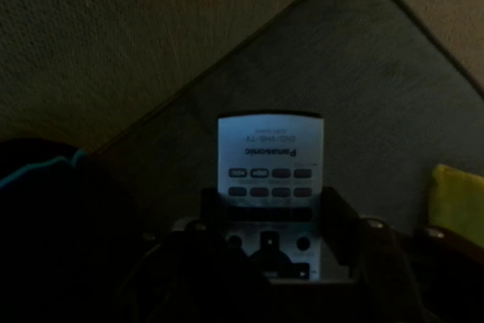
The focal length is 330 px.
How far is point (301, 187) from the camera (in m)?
0.16
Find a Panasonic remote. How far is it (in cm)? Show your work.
Pixel: (270, 183)
Endpoints: (219, 194), (320, 196)
Size in pixels = √((320 - 219)² + (196 - 194)²) = 101 px
True size ≈ 4.8 cm
Distance = focal length × true size / size in pixels = 330 × 4.8 / 101 = 15.7 cm
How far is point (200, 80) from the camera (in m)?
0.35
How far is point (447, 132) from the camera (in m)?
0.33
